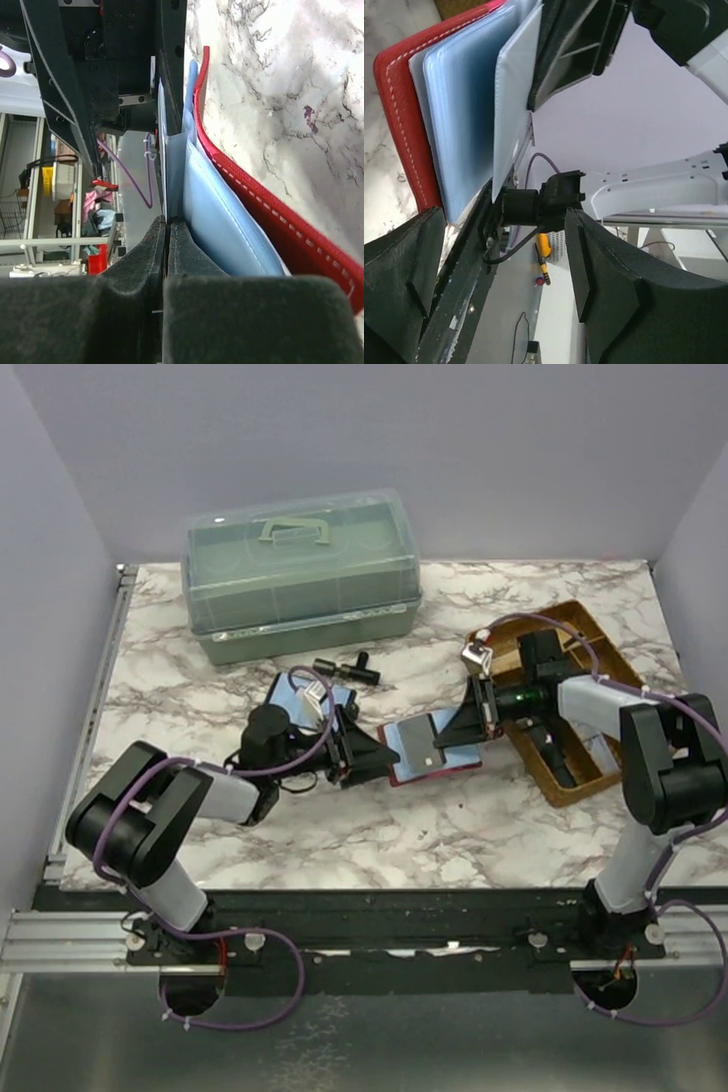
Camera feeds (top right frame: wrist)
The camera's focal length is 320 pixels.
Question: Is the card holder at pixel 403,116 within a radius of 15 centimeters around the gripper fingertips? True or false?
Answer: True.

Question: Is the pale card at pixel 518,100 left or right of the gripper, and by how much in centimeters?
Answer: 0.7 centimeters to the right.

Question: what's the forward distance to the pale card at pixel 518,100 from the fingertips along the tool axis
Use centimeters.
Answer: About 4.9 centimeters.

